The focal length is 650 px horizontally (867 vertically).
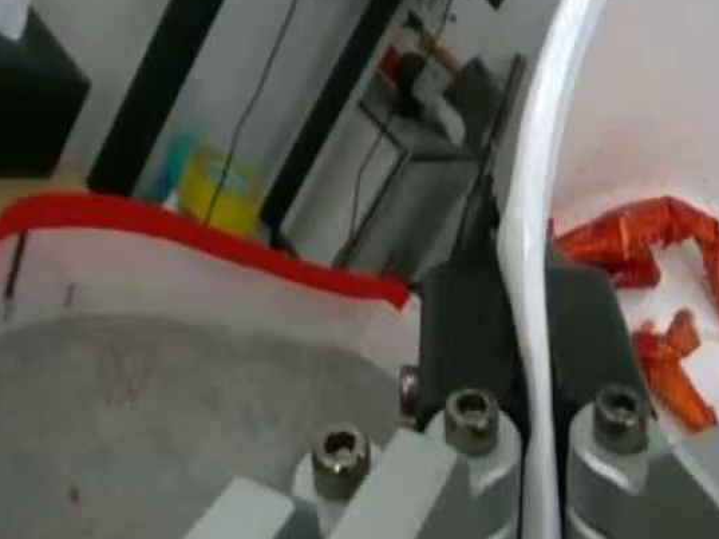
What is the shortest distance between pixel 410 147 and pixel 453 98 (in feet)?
1.697

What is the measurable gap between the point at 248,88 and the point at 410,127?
0.729 m

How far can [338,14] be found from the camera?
4.134ft

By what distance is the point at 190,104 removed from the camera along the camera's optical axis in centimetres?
108.7

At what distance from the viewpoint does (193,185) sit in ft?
3.225

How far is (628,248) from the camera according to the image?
0.183 metres

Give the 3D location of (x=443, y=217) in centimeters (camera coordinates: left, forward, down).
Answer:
(-35.3, 266.2, -16.4)

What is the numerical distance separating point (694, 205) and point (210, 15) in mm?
771

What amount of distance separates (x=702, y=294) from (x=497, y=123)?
2330 mm

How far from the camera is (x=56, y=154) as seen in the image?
712 millimetres

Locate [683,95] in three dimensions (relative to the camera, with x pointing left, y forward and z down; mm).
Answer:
(-96, 180, -39)

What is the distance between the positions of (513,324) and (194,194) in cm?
91.1

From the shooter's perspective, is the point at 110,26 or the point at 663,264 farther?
the point at 110,26

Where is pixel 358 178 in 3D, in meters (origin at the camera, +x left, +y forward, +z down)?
(-0.001, 1.717, -0.181)

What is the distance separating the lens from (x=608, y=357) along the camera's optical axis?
0.332 ft

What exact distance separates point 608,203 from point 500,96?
7.658 ft

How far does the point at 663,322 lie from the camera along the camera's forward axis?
0.191 metres

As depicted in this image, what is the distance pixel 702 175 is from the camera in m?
0.195

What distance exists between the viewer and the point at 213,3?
86.2cm
